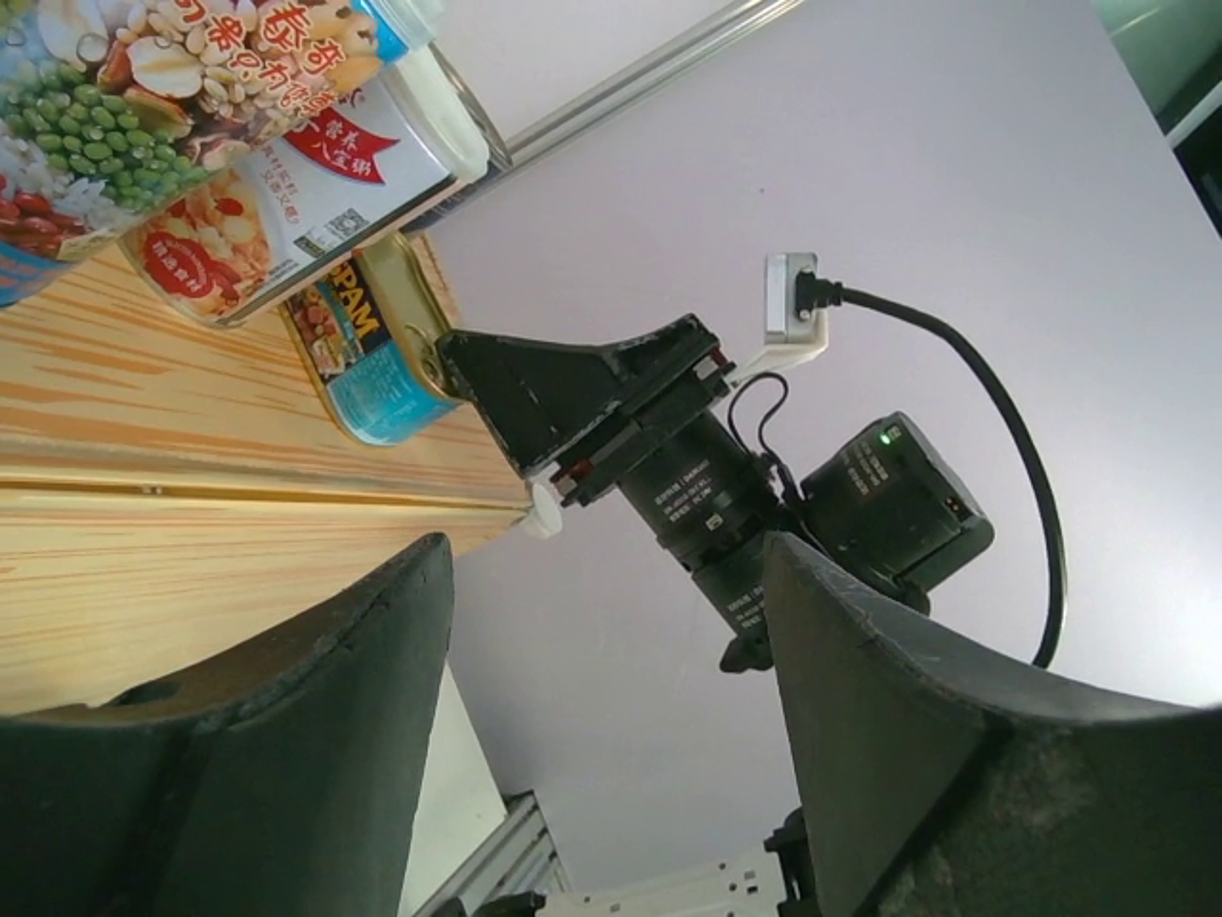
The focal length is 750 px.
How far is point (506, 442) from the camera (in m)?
0.327
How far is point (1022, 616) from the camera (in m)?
0.778
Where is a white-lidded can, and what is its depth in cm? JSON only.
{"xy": [316, 195], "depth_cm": 25.2}
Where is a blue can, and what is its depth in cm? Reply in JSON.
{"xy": [367, 323], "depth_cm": 32.0}
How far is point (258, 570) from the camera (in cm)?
33.4
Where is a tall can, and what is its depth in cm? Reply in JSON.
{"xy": [134, 100], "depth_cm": 15.9}
